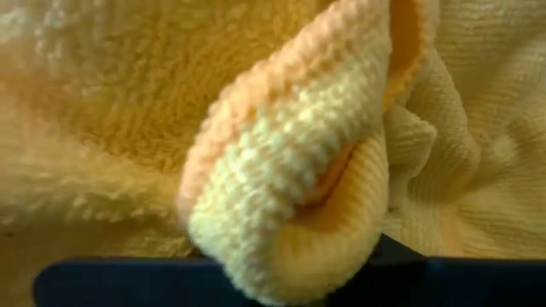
**Check: point (204, 288) nearer than 0.05 meters to camera? (Y/N)**
Y

**depth of point (447, 216)
[m] No need to be exact. Digits only.**
0.12

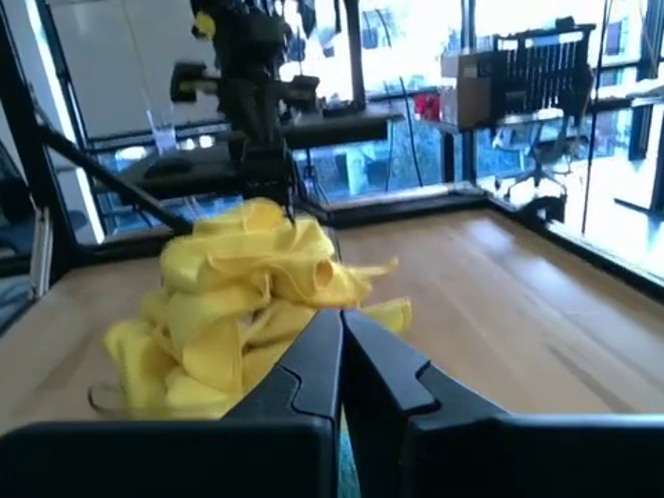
**Check: point (508, 147) nearer than 5 meters to camera? (Y/N)**
Y

**depth of point (526, 35)
[m] No need to be exact. Digits only.**
2.24

